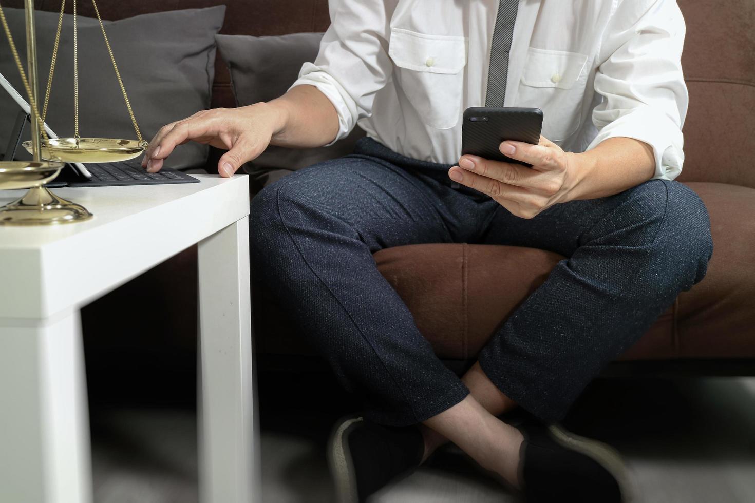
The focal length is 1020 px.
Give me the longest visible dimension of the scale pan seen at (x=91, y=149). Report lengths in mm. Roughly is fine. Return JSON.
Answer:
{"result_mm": 97}
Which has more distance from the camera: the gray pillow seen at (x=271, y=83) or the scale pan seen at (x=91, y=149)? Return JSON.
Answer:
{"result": "gray pillow"}
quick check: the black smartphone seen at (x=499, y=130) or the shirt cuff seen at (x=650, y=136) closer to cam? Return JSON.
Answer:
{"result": "black smartphone"}
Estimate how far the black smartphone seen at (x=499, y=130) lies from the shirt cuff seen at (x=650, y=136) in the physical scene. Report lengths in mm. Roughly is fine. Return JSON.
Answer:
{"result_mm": 245}
